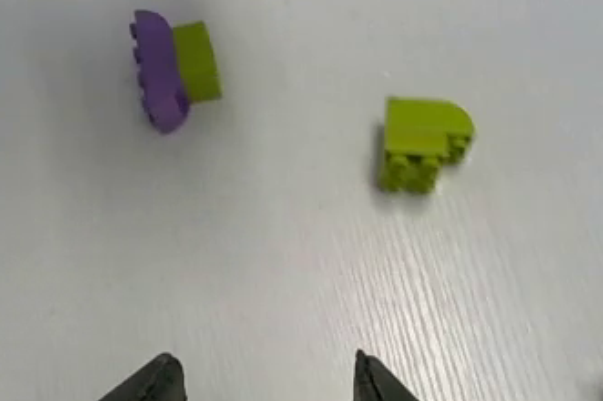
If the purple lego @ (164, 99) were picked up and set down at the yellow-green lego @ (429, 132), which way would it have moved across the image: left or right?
right
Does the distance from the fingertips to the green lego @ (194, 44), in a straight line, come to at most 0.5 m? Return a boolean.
true
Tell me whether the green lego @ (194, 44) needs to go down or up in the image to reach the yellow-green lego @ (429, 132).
down
